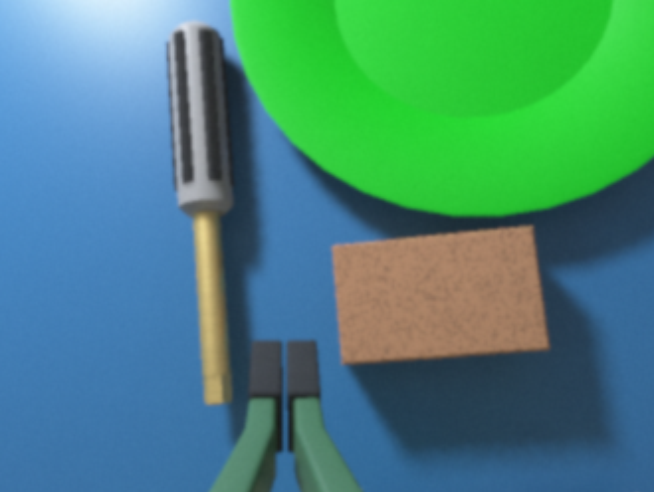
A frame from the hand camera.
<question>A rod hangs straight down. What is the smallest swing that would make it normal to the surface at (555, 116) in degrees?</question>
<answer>about 24 degrees</answer>
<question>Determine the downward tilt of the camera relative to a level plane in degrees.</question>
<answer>about 79 degrees</answer>
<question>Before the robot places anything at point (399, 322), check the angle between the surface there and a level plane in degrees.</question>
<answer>about 0 degrees</answer>
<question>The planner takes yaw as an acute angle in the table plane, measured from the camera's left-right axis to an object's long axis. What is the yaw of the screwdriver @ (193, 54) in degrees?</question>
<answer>about 85 degrees</answer>
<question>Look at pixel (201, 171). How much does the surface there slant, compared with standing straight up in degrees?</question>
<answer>about 83 degrees</answer>
